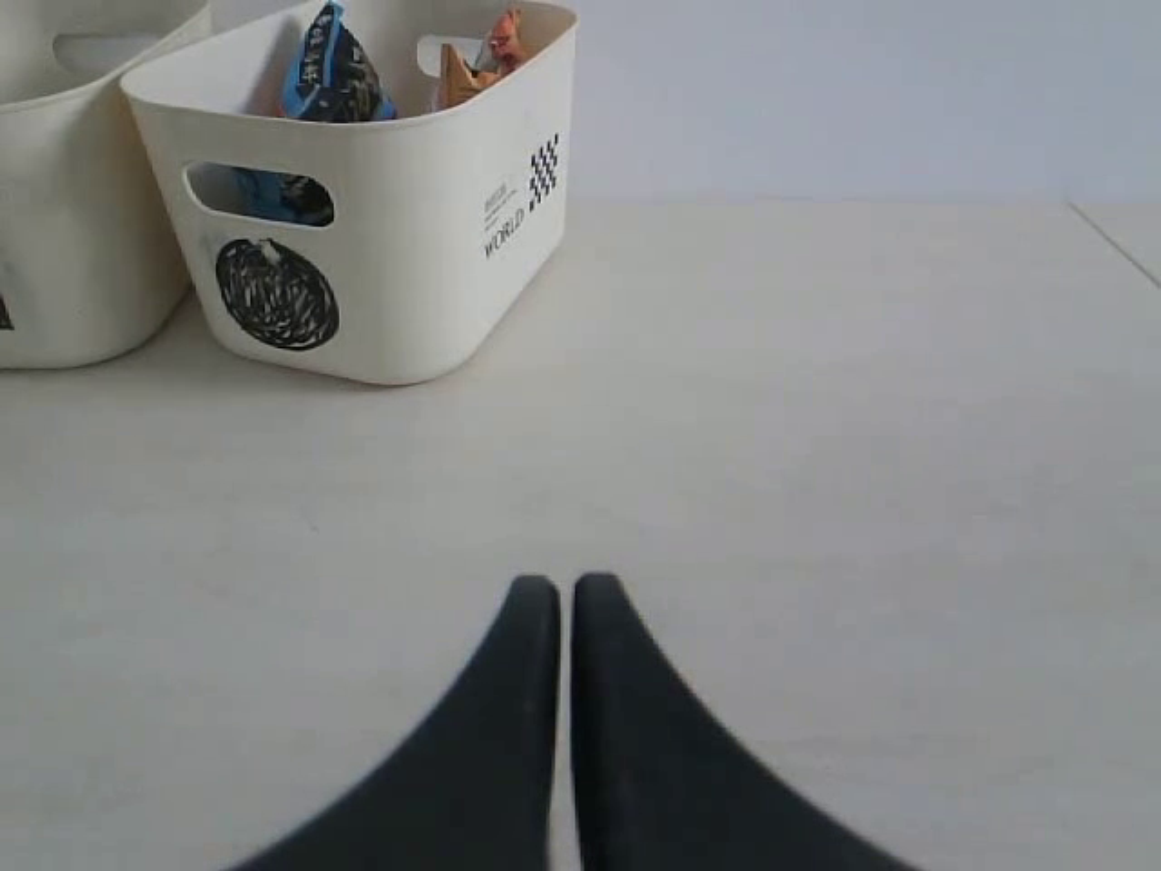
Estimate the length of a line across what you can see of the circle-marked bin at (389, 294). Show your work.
Actual size ≈ 23.1 cm
Opposite edges: (164, 192), (565, 192)
Size in pixels = 565 − 164 = 401 px
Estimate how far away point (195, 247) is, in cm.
44.5
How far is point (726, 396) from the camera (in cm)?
46.2
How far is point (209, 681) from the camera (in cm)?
32.1
